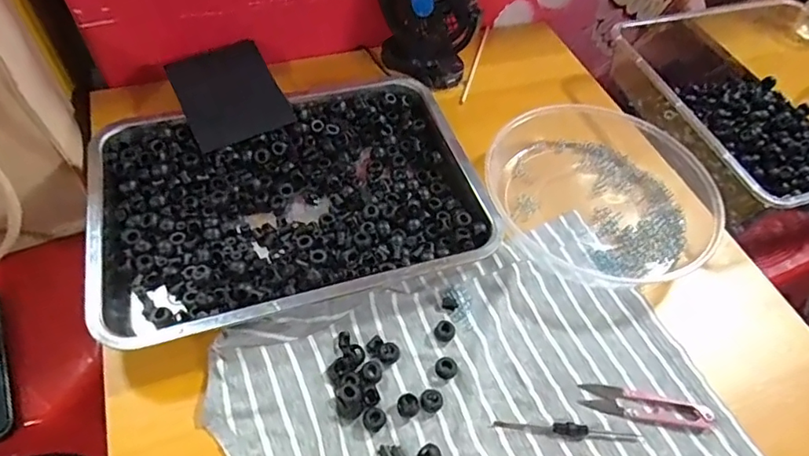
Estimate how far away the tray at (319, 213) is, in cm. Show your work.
Opposite edges: (85, 324), (499, 215)
Real span ≈ 40.9 cm
Apparent span = √((499 - 85)² + (324 - 215)²) = 428 px
Focal length ≈ 530 px
Depth = focal length × real span / apparent span = 530 × 40.9 / 428 = 50.6 cm
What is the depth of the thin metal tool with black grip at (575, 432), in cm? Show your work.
Opposite edges: (494, 421), (637, 439)
Real span ≈ 11.1 cm
Apparent span = √((637 - 494)² + (439 - 421)²) = 144 px
Depth = focal length × real span / apparent span = 530 × 11.1 / 144 = 40.9 cm
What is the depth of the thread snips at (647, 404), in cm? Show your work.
Opposite edges: (578, 387), (714, 416)
Real span ≈ 11.3 cm
Apparent span = √((714 - 578)² + (416 - 387)²) = 139 px
Depth = focal length × real span / apparent span = 530 × 11.3 / 139 = 43.1 cm
